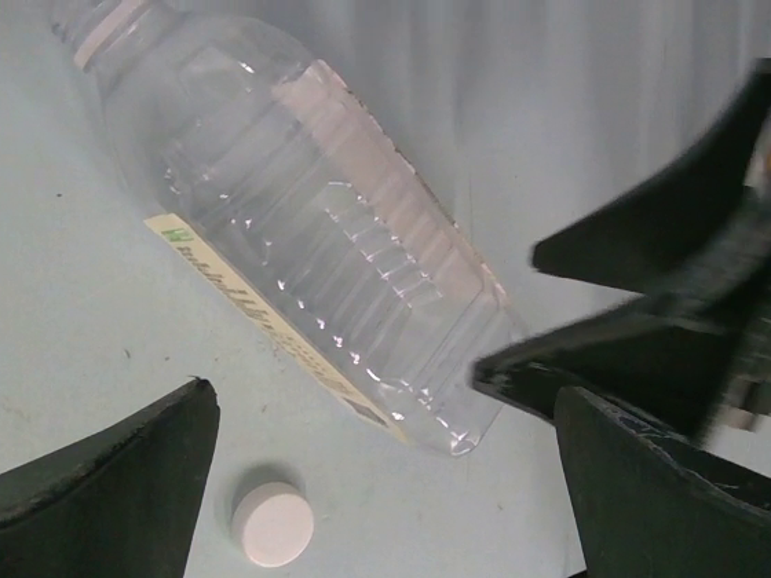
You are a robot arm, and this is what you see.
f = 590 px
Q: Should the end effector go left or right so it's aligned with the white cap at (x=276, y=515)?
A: left
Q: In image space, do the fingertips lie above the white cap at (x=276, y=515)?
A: yes
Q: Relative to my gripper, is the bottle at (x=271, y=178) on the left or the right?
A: left
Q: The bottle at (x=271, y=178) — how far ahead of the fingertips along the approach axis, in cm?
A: 9.1
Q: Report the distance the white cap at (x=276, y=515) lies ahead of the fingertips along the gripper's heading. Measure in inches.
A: 1.3
